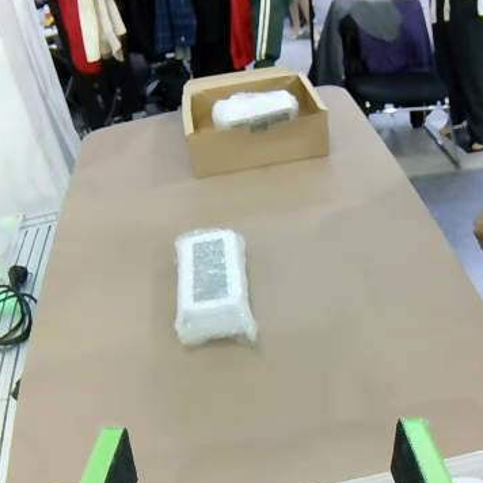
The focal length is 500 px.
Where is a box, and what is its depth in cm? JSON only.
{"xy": [255, 147], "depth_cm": 81.5}
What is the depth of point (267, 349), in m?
0.574
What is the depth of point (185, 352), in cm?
58.5
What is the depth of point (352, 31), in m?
2.186
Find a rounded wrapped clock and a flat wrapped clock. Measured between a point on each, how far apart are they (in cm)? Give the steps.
Rounded wrapped clock: at (255, 109), depth ≈ 83.7 cm
Flat wrapped clock: at (215, 285), depth ≈ 57.6 cm
Offset across the image ≈ 32.2 cm
Depth offset = 83.7 − 57.6 = 26.1 cm
Straight-line distance = √(offset across the image² + depth offset²) = √(32.2² + 26.1²) = 41.4 cm
